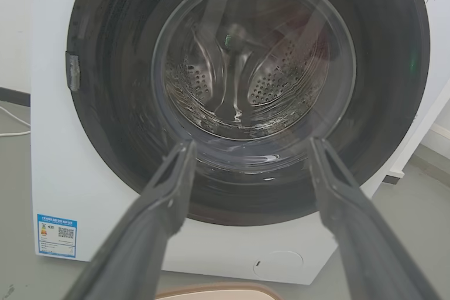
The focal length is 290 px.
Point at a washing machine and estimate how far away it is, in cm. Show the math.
Position in the image: (242, 39)
Edges: (31, 105), (430, 105)
Apparent size = 430 − 31 = 399 px
Actual size ≈ 62.1 cm
Depth = focal length × actual size / apparent size = 290 × 62.1 / 399 = 45.1 cm
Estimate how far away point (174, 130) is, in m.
0.476
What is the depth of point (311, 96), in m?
0.505
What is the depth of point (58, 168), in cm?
46.3
